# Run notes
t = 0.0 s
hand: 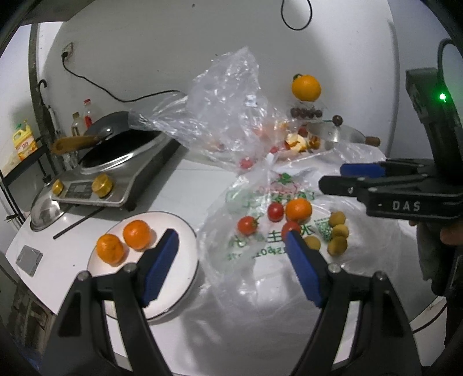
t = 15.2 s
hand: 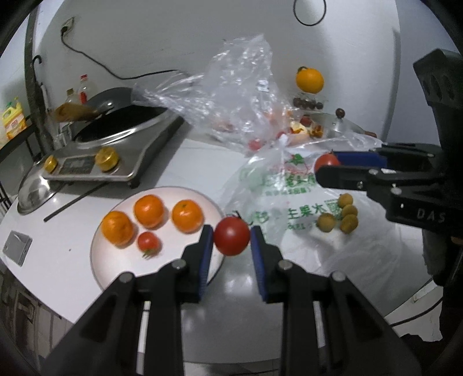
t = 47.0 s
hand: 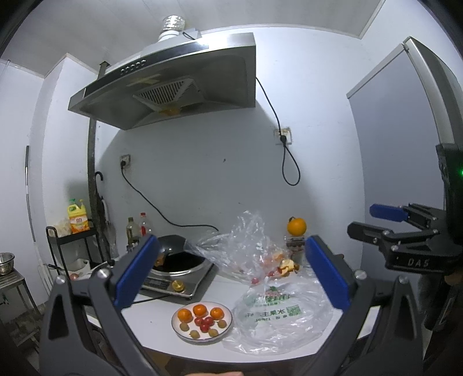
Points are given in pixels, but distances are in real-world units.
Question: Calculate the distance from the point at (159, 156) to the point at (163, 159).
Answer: 3.6 centimeters

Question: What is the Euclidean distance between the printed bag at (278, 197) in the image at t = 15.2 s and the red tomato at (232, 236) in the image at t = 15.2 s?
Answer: 18.1 centimeters

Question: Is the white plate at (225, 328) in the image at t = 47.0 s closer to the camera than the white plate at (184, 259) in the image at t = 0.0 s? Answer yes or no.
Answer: No

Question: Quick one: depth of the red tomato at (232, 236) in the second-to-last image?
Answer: 11.3 centimeters

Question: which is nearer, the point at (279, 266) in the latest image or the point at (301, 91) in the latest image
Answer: The point at (279, 266) in the latest image

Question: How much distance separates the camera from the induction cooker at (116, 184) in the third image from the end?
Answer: 27.0 centimeters

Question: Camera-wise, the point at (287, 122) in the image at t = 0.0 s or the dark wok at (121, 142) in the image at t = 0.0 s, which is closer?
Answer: The dark wok at (121, 142) in the image at t = 0.0 s

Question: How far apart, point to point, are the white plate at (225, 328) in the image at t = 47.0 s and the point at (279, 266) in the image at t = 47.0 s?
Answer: 36.8 centimeters

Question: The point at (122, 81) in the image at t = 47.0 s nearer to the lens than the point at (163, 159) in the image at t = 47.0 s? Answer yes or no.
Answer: Yes

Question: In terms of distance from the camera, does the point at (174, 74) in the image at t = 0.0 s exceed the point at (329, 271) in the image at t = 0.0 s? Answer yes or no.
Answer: Yes

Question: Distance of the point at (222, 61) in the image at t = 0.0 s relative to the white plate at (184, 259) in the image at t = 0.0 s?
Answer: 36.4 centimeters

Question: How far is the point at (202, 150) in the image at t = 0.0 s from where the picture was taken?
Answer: 41.8 centimeters

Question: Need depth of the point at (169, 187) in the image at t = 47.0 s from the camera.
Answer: 100.7 centimeters

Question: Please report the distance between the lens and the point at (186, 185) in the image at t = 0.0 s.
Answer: 37.5 centimeters

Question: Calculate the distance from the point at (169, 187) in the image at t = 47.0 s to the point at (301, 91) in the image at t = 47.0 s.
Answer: 99.0 centimeters

